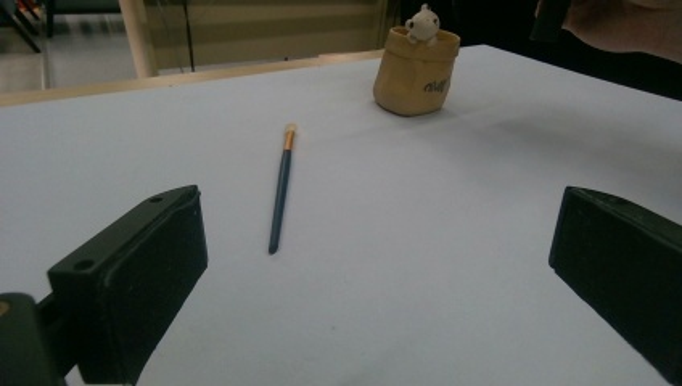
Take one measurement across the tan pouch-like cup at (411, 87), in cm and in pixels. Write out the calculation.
Real size ~ 7.1 cm
Edge pixels: (405, 114), (422, 42)
Apparent size = sqrt((422 - 405)**2 + (114 - 42)**2) = 74 px
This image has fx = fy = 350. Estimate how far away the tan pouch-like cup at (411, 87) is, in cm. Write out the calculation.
Distance from the camera = focal length * real size / apparent size = 350 * 7.1 / 74 = 33.6 cm
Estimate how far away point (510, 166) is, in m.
0.31
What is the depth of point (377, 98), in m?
0.38
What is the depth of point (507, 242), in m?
0.23
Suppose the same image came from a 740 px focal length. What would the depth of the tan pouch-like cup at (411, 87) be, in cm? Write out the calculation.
Distance from the camera = focal length * real size / apparent size = 740 * 7.1 / 74 = 71.0 cm
